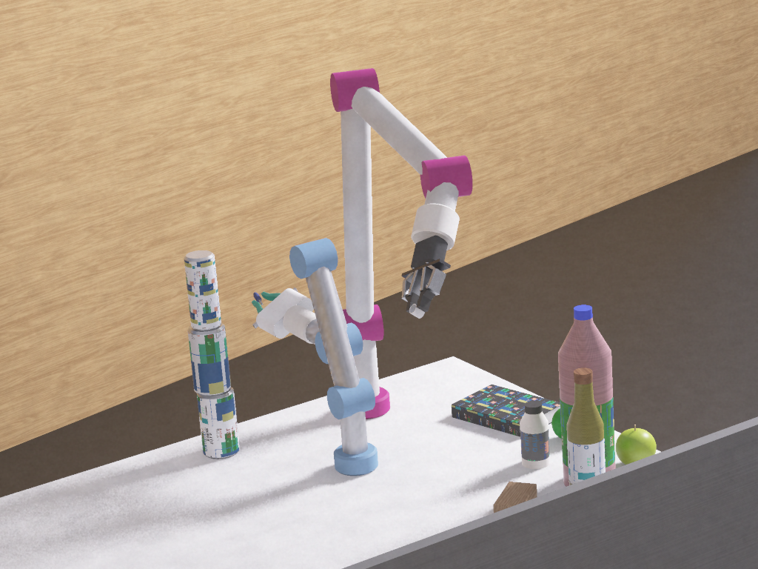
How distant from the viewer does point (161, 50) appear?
606.4cm

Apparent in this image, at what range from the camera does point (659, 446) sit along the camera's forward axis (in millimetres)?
5617

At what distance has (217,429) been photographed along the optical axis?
3507 mm

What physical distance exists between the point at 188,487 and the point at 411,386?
559mm

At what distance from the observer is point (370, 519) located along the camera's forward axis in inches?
128.13

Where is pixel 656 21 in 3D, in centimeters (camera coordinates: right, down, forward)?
(109.2, -103.7, 778.6)

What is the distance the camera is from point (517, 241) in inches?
292.65

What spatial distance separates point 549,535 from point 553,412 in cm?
98.2

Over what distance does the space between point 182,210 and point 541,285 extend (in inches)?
56.10

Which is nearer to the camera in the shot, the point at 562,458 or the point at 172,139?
the point at 562,458

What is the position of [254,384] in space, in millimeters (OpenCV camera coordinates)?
(-397, 317, 6287)

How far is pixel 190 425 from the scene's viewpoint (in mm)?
6002

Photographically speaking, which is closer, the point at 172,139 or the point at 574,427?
the point at 574,427

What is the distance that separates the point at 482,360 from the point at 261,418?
2.71m

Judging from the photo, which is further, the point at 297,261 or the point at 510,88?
the point at 510,88

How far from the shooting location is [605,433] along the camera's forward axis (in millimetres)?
3268

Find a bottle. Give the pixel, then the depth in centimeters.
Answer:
(585, 431), 318.9 centimeters

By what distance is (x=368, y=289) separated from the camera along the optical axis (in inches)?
140.65
